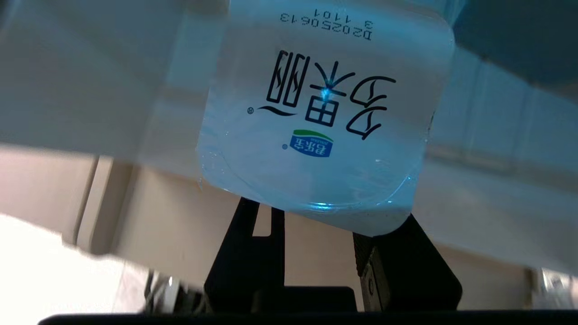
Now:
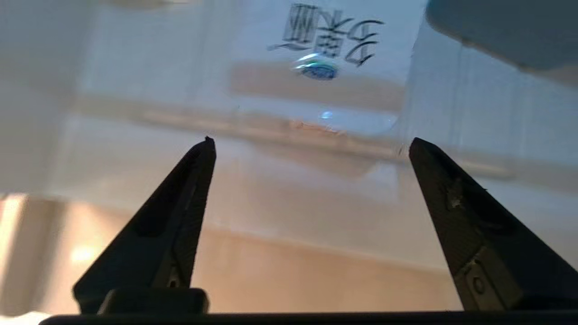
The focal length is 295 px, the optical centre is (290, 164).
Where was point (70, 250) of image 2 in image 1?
[142, 207]
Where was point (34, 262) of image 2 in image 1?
[115, 214]
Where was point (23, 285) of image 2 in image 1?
[106, 230]
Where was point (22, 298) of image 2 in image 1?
[105, 240]
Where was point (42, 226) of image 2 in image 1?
[122, 186]
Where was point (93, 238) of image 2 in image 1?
[160, 199]
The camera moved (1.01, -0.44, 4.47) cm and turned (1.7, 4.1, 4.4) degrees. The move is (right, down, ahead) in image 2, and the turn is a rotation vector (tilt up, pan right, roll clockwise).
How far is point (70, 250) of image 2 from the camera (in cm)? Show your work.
Match in image 1: (142, 207)
Lens distortion: small
Without the rotation = (142, 207) rotated by (-1.7, -4.1, -4.4) degrees = (118, 230)
Disparity in x = 118 − 70 = 48 px
Pixels from centre = 118 − 290 = -172 px
Depth = (focal length × move right − pixels from centre × move ahead) ÷ disparity = (295 × 1.01 − (-172) × 4.47) ÷ 48 = (297.95 − (-768.84)) ÷ 48 = 1066.79 ÷ 48 = 22.2 cm
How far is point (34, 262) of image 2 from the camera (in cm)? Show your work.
Match in image 1: (115, 214)
Lens distortion: small
Without the rotation = (115, 214) rotated by (-1.7, -4.1, -4.4) degrees = (89, 240)
Disparity in x = 89 − 34 = 55 px
Pixels from centre = 89 − 290 = -201 px
Depth = (focal length × move right − pixels from centre × move ahead) ÷ disparity = (295 × 1.01 − (-201) × 4.47) ÷ 55 = (297.95 − (-898.47)) ÷ 55 = 1196.42 ÷ 55 = 21.8 cm
